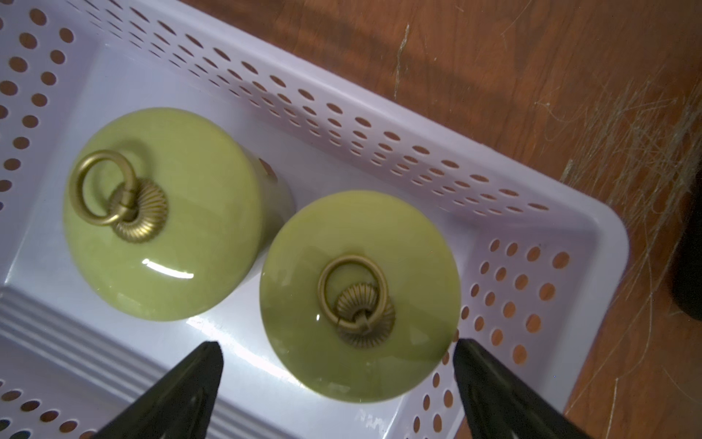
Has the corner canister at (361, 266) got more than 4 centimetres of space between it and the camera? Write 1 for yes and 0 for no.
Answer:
1
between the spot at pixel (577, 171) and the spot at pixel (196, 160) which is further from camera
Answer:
the spot at pixel (577, 171)
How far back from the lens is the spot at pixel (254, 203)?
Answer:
9.5 centimetres
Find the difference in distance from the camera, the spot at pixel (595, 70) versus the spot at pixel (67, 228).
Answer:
8.0 centimetres
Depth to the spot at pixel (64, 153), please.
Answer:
18.3 centimetres
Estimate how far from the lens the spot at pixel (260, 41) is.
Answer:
10.5 centimetres
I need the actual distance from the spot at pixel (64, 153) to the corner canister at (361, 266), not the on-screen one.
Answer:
24.1 centimetres
